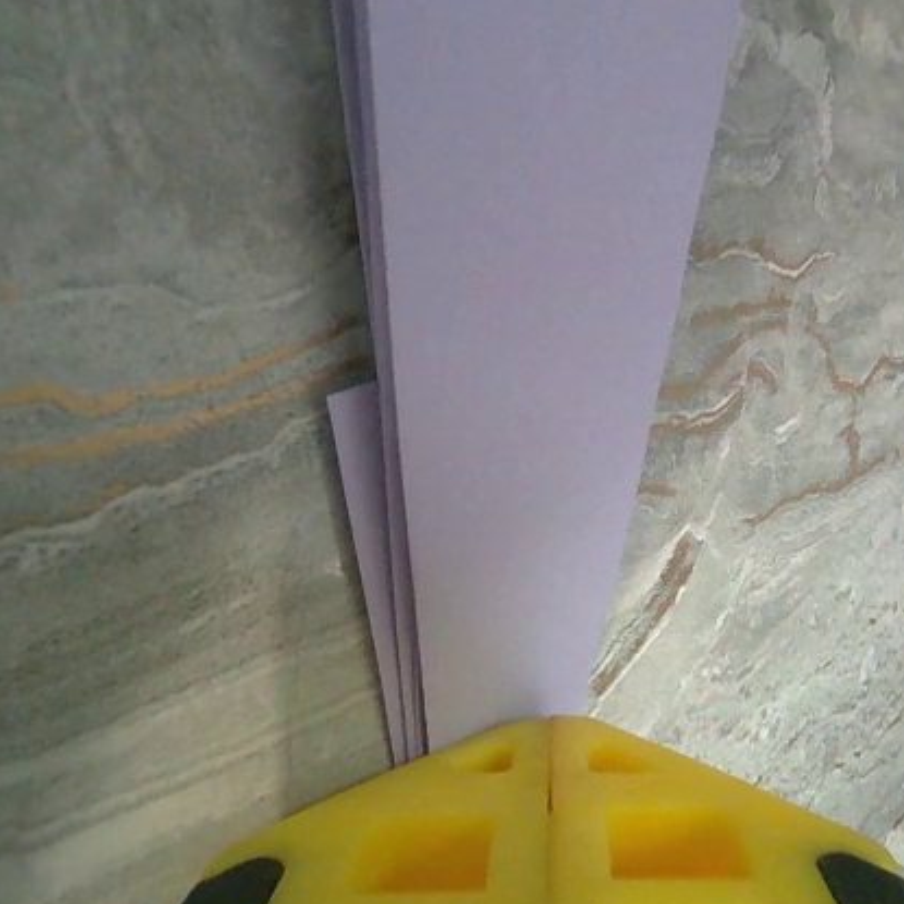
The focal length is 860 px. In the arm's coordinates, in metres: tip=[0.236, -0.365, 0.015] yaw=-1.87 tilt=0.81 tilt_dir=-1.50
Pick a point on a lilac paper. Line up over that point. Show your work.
Lilac paper: pixel (550, 53)
Spot straight below the gripper: (525, 758)
Error right in the image ≈ 0.000 m
Error up in the image ≈ 0.072 m
Image right, in the arm's axes = (cos(yaw), sin(yaw)) = (cos(-1.87), sin(-1.87)) = (-0.295, -0.956)
Image up, in the arm's axes = (-sin(yaw), cos(yaw)) = (0.956, -0.295)
Move = error right * image right + error up * image up = 0.000 * (-0.295, -0.956) + 0.072 * (0.956, -0.295) = (0.069, -0.021) m
Target = tip + move = (0.236, -0.365) + (0.069, -0.021) = (0.305, -0.386) m
Distance to move = sqrt(0.069^2 + (-0.021)^2) = 0.072 m
Lined up before moving (within 0.02 m)? 0.072 >= 0.02, so no
